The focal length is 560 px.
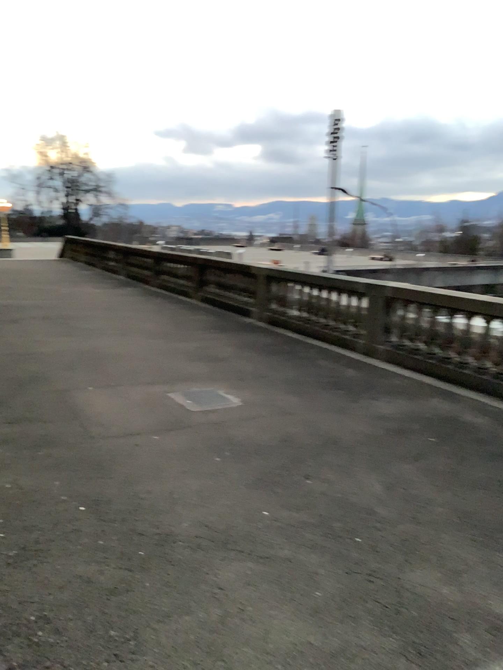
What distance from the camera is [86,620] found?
7.86 ft

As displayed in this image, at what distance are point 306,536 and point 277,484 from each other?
65 centimetres

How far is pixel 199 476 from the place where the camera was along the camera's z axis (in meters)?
3.83

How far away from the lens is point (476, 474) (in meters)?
4.14

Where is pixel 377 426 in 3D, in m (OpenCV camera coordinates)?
(1.13, 0.89, 4.98)

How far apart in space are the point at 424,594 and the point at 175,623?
121 centimetres

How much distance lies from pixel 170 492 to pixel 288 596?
3.92 ft

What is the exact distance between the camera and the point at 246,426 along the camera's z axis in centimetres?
484

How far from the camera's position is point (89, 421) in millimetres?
4754

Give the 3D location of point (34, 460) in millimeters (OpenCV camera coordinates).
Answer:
(-1529, 941, 3941)

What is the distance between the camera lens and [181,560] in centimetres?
286

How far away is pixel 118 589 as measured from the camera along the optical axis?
8.55 feet

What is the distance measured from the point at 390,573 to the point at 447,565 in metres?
0.35

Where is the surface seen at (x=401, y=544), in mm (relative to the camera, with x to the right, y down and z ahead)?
(845, 1220, 3135)

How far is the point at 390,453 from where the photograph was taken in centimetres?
442

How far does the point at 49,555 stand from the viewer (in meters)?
2.84
